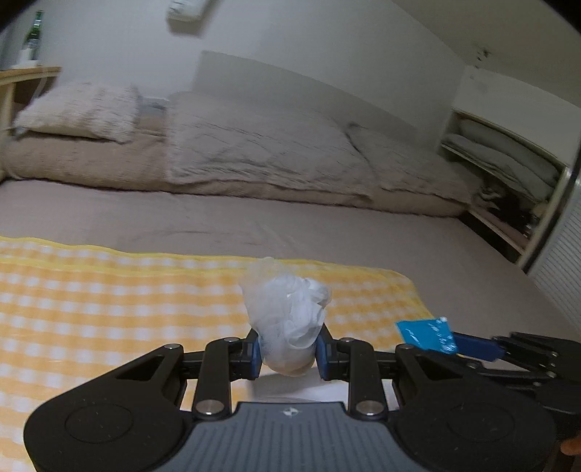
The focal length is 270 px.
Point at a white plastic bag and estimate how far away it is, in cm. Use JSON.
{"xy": [285, 305], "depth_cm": 12.9}
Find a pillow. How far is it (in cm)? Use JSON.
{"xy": [113, 112], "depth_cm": 53.1}
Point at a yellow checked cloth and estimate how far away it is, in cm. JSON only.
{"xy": [81, 310], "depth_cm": 29.2}
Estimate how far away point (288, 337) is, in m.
0.124
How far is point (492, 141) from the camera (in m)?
1.068
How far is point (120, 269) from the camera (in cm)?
37.8
